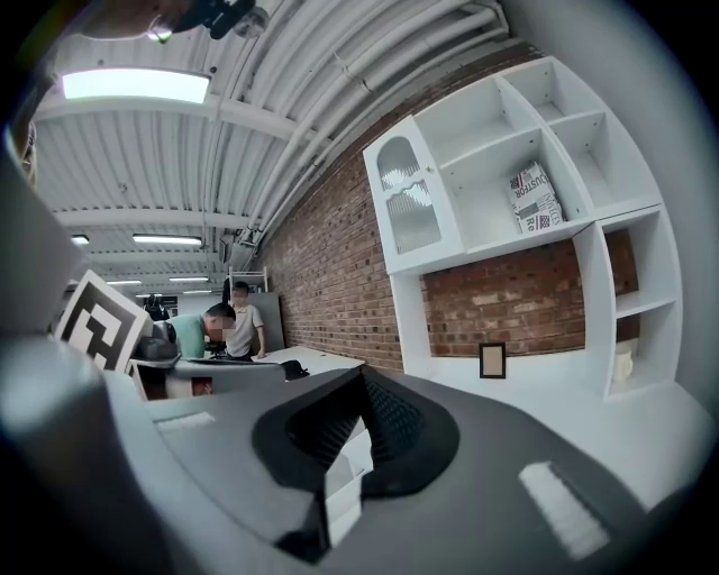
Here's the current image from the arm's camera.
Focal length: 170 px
Depth to the spot at (403, 209), please. A rough figure will do.
61 centimetres
Depth to the spot at (282, 347), please. A rough figure will do.
219 centimetres
Depth to the spot at (302, 199), please. A rough figure will do.
194 centimetres
Depth to the spot at (500, 393), please. A rough figure will do.
44 centimetres
Depth to the spot at (488, 329), please. A rough figure will do.
66 centimetres
Depth to the spot at (267, 206), please. A rough figure will do.
244 centimetres
the depth at the spot at (510, 270)? A rough figure will do.
59 centimetres
